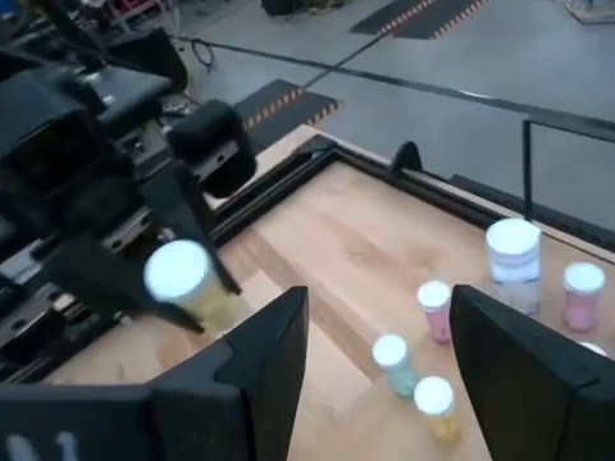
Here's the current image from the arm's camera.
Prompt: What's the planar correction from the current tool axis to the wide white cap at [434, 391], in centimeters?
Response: Shift 5.3 centimetres right and 14.7 centimetres down.

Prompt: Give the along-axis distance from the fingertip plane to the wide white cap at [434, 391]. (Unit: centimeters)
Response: Approximately 13.4 centimetres.

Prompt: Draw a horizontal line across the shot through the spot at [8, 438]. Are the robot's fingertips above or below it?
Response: The robot's fingertips appear above the spot at [8, 438] in the shot.

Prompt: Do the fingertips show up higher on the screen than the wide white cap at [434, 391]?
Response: Yes.

